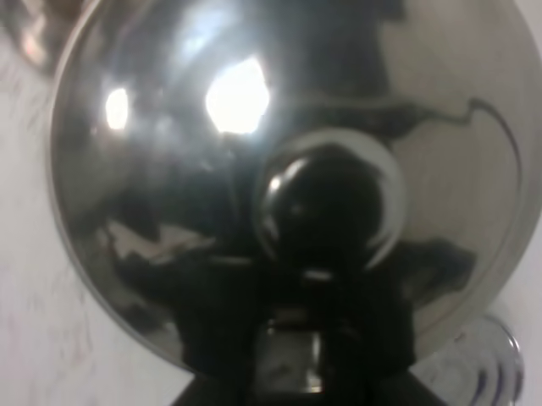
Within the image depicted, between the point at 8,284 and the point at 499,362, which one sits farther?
the point at 499,362

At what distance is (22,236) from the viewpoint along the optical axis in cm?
22.4

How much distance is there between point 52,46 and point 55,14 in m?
0.01

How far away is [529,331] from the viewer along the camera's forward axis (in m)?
0.33

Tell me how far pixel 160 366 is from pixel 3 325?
0.236 ft

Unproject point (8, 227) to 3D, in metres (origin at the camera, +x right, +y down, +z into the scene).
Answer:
(-0.112, 0.010, 0.221)

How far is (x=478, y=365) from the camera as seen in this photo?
31.1 centimetres

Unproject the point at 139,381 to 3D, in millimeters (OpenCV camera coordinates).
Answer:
(-64, 85, 249)

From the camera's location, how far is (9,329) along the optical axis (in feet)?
0.74

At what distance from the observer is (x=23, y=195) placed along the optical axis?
0.22 meters

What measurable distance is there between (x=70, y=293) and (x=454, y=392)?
0.728ft

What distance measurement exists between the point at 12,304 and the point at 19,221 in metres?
0.04

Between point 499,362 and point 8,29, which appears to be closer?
point 8,29

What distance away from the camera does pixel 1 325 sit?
0.736ft

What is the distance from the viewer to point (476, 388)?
12.30 inches

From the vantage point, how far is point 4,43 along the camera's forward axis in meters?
0.21

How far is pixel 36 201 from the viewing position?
224 millimetres

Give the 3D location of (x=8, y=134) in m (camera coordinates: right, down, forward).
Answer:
(-0.109, -0.029, 0.216)
